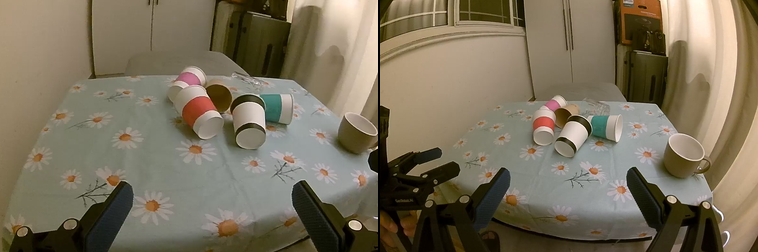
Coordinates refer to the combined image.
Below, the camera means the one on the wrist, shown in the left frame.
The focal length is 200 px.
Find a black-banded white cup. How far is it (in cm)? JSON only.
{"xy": [248, 120], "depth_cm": 34.5}
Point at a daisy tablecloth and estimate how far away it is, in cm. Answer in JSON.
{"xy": [154, 157], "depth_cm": 31.6}
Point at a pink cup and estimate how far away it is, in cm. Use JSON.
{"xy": [188, 79], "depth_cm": 45.1}
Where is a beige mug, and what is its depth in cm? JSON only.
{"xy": [358, 132], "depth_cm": 35.5}
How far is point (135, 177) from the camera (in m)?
0.28
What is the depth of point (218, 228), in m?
0.23
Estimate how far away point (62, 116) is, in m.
0.36
